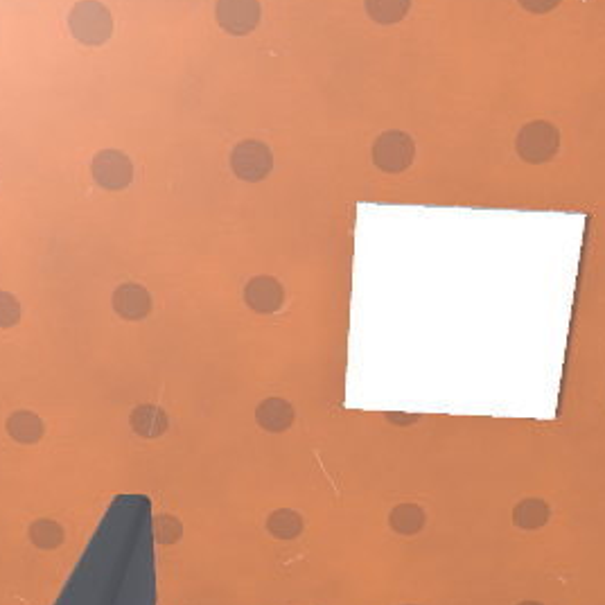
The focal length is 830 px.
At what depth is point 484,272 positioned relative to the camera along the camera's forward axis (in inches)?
9.52

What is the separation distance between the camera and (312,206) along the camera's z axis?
24.1 cm

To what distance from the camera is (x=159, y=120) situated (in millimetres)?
234

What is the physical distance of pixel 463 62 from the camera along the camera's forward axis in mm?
226

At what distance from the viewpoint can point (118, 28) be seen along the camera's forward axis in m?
0.226

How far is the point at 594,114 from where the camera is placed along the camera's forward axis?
0.752 ft

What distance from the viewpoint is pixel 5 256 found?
0.250 metres

